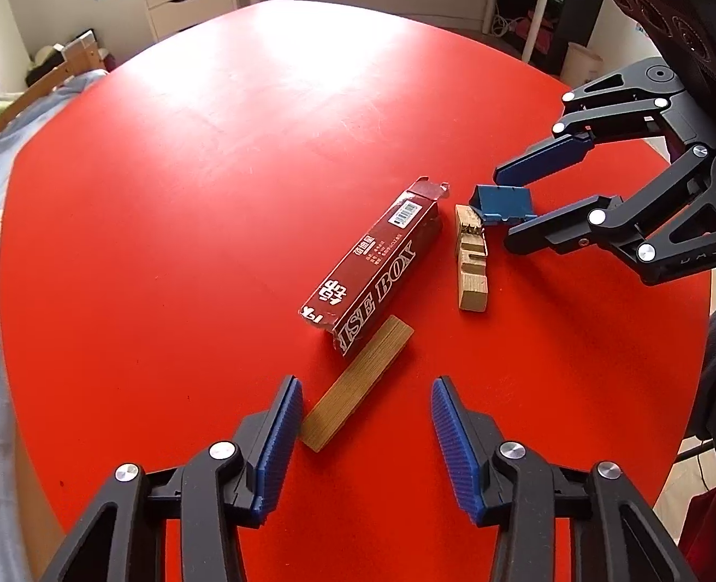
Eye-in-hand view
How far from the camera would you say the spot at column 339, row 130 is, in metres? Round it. 0.20 m
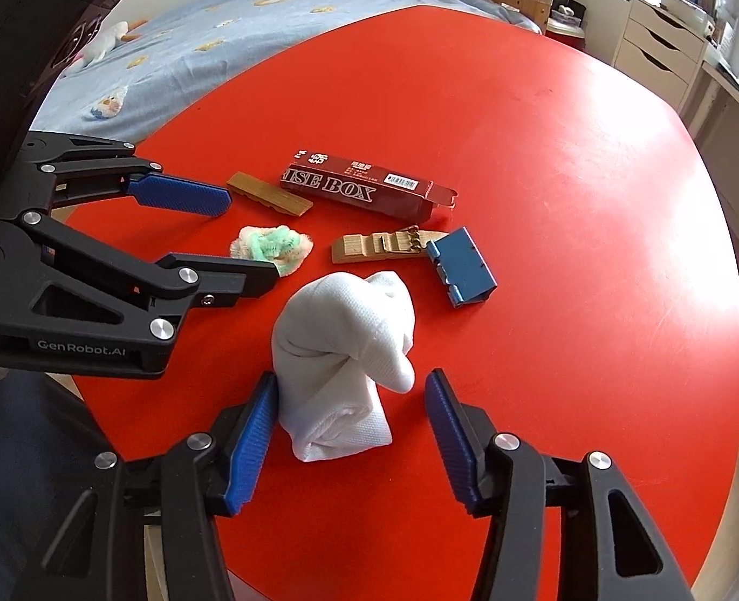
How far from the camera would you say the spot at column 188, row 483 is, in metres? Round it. 0.06 m
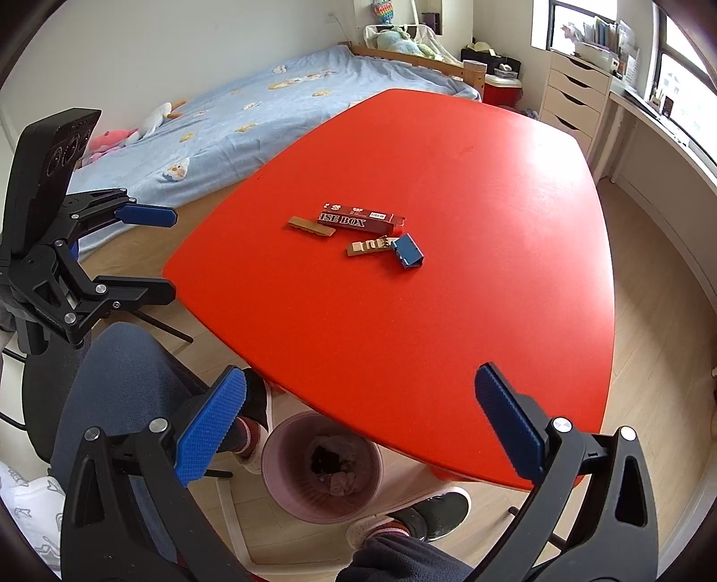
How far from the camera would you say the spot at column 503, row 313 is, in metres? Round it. 0.22 m
